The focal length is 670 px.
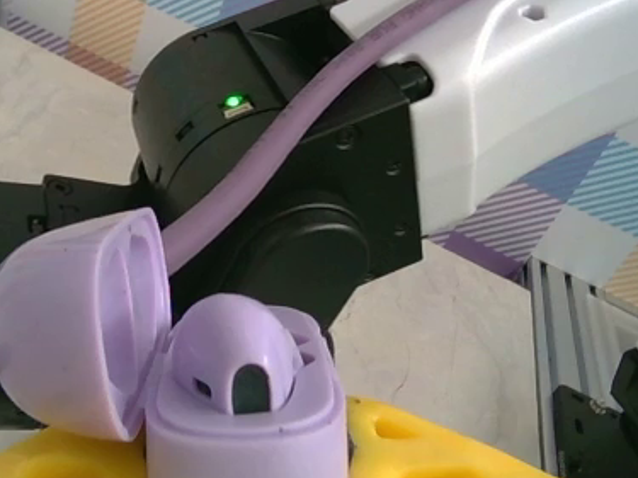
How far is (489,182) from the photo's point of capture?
18.6cm

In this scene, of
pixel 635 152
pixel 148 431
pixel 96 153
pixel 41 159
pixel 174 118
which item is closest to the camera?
pixel 148 431

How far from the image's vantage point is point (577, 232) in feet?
2.542

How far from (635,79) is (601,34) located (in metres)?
0.024

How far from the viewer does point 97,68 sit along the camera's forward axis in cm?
81.0

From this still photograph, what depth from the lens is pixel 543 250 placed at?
79.4cm

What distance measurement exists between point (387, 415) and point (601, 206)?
0.736 m

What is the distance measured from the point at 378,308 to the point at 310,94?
0.465 meters

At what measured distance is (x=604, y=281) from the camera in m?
0.796

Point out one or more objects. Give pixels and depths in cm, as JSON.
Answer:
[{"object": "pale lavender charging case", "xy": [256, 456], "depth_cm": 5.8}]

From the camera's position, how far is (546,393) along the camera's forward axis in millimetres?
605

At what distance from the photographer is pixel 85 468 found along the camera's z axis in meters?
0.066

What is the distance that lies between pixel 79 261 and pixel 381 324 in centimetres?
53.4

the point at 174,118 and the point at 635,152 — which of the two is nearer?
the point at 174,118

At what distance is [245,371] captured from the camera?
0.062 m

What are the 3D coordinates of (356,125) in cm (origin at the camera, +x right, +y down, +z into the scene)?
(0.8, -2.6, 15.0)

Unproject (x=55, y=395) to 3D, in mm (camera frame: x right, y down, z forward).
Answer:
(-25, 15, 61)

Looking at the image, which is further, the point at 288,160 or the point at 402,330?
the point at 402,330
